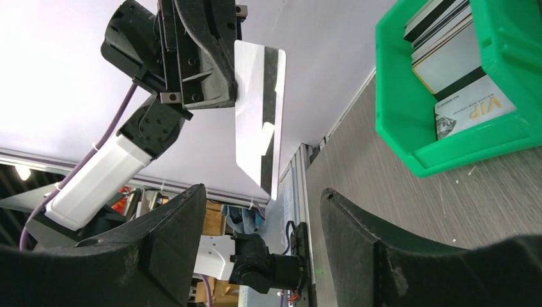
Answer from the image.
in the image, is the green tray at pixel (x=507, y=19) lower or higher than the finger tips higher
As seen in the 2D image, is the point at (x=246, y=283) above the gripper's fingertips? no
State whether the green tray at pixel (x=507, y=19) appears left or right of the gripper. right
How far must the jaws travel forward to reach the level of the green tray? 4.4 inches
